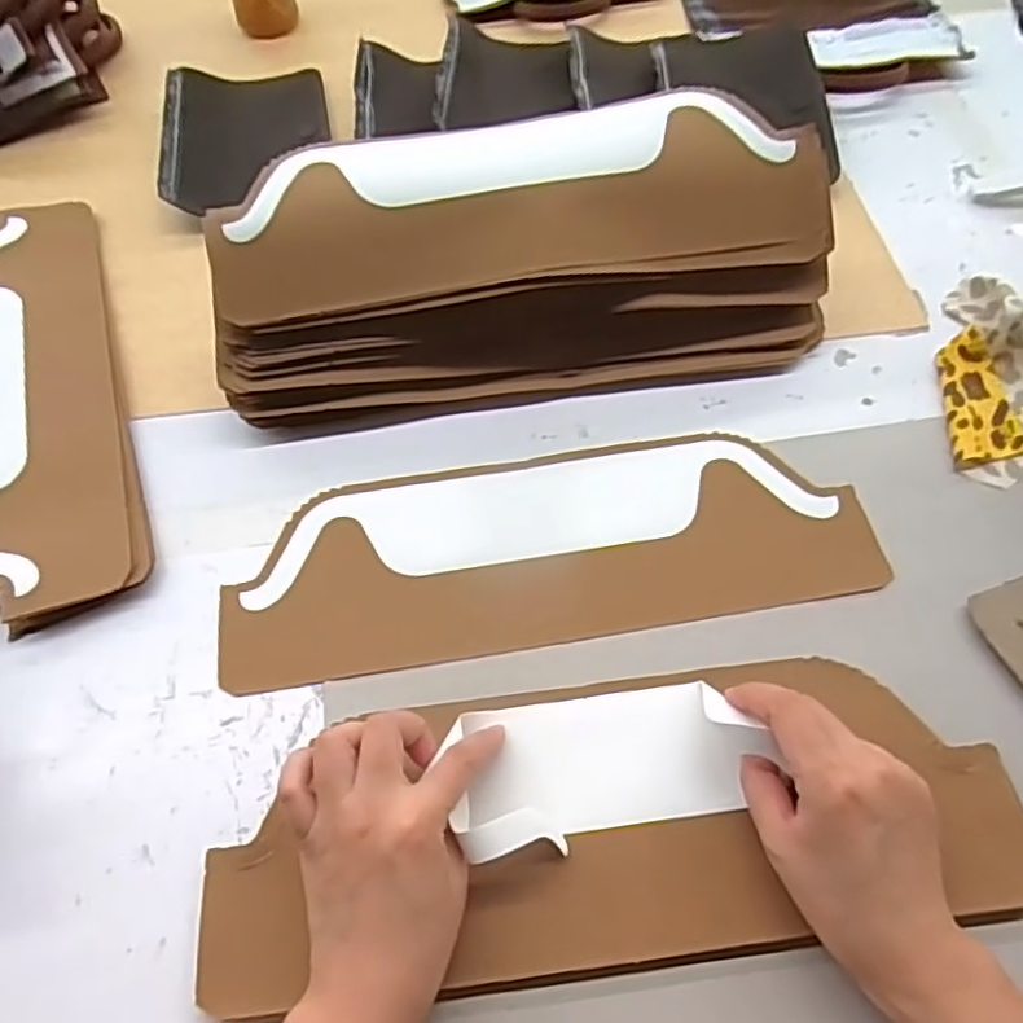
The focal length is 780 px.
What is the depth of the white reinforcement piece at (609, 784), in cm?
40.8
